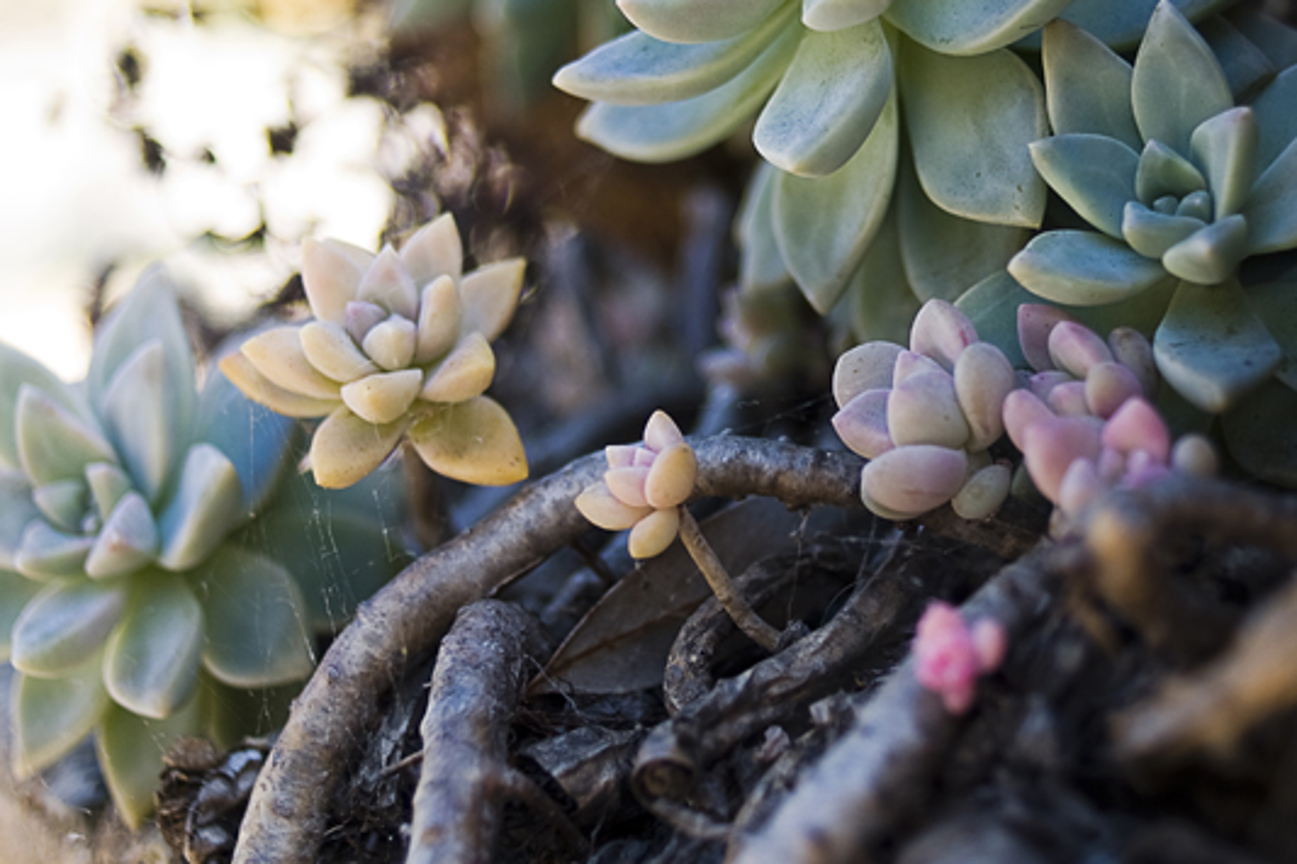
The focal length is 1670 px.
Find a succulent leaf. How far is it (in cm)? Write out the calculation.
Location: (838, 212)
Endpoints: (799, 283), (896, 101)
Span in pixels = √((896 - 799)² + (283 - 101)²) = 206 px
Actual span ≈ 3.5 cm
Distance = focal length · actual span / span in pixels = 1670 · 3.5 / 206 = 28.4 cm
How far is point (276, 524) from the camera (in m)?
0.30
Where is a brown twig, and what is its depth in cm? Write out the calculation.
Location: (723, 585)
Endpoints: (677, 509), (772, 651)
Span in pixels = √((772 - 677)² + (651 - 509)²) = 171 px
Actual span ≈ 2.6 cm
Distance = focal length · actual span / span in pixels = 1670 · 2.6 / 171 = 25.4 cm
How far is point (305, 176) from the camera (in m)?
0.38
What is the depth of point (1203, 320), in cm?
24.6
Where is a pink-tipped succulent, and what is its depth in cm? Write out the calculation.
Location: (392, 358)
Endpoints: (244, 341), (492, 371)
Span in pixels = √((492 - 244)² + (371 - 341)²) = 250 px
Actual span ≈ 4.0 cm
Distance = focal length · actual span / span in pixels = 1670 · 4.0 / 250 = 26.7 cm
